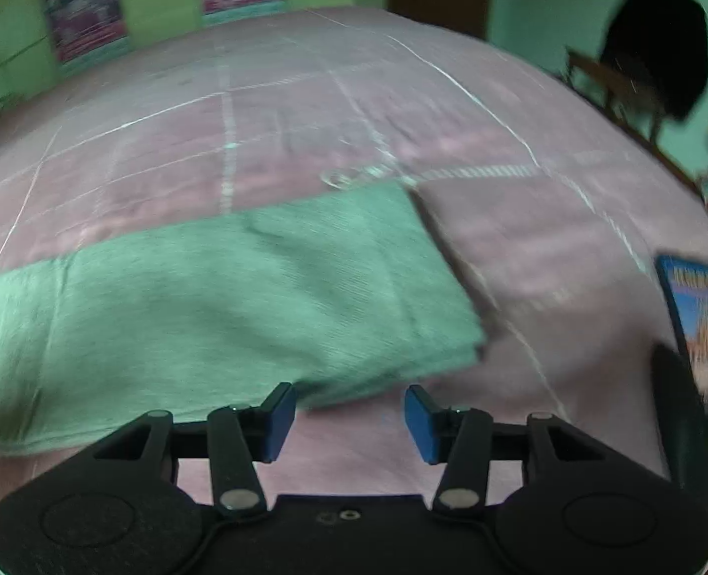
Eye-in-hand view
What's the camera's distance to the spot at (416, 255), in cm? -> 21.7 cm
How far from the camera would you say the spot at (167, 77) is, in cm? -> 55.8 cm
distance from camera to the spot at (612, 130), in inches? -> 15.3 in
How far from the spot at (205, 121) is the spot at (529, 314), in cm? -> 40.0 cm
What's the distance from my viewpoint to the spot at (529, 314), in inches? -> 7.9 in
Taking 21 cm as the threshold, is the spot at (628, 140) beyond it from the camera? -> Yes
